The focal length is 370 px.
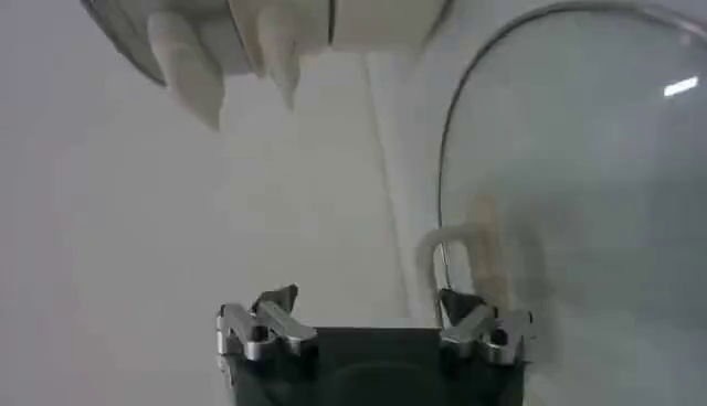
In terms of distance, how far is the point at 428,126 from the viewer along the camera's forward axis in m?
0.359

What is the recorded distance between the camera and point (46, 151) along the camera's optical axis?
1.762 ft

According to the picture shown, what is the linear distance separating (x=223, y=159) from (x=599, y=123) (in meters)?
0.509

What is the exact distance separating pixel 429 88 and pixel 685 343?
25.8 cm

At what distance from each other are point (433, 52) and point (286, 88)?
0.434 ft

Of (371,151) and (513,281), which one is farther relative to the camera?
(371,151)

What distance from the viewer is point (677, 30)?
0.121 meters

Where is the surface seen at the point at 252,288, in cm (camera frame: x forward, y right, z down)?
(57.1, -15.5, 13.4)

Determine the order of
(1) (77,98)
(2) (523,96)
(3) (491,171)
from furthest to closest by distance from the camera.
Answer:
1. (1) (77,98)
2. (3) (491,171)
3. (2) (523,96)

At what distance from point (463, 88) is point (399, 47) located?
67mm

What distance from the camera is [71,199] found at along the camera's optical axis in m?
0.542

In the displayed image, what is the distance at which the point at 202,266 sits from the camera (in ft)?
1.846

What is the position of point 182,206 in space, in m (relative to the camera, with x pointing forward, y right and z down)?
(0.558, -0.258, 0.005)

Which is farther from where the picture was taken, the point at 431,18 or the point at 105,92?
the point at 105,92

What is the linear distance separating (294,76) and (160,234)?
417mm

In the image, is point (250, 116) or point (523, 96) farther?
point (250, 116)

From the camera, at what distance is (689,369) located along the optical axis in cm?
14.2

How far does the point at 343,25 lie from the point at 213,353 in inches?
20.49

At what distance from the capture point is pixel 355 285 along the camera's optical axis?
587mm

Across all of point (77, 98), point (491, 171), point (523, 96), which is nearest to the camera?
point (523, 96)

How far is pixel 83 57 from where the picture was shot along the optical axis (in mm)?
536

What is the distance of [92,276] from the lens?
54.7 cm

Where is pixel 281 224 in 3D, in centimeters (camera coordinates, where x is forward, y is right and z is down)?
(57.4, -11.0, 3.3)
